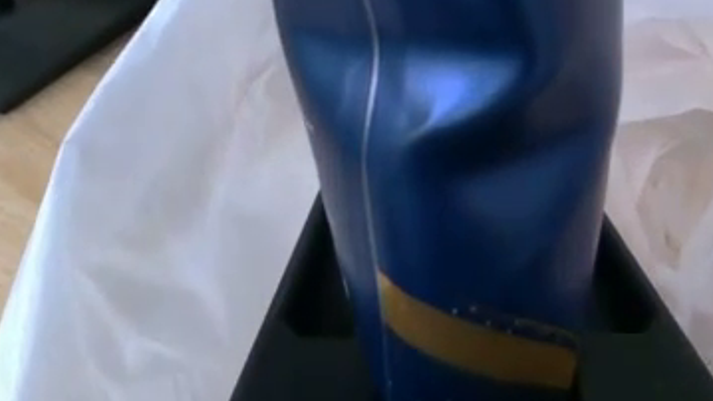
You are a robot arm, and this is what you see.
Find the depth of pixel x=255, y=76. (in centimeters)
15.0 centimeters

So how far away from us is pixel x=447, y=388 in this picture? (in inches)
2.6 inches

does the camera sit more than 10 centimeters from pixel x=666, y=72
yes

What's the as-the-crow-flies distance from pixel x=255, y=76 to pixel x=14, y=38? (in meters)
0.338 meters

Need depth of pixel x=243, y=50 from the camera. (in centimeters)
14.4 centimeters

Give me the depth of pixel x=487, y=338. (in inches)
2.4 inches

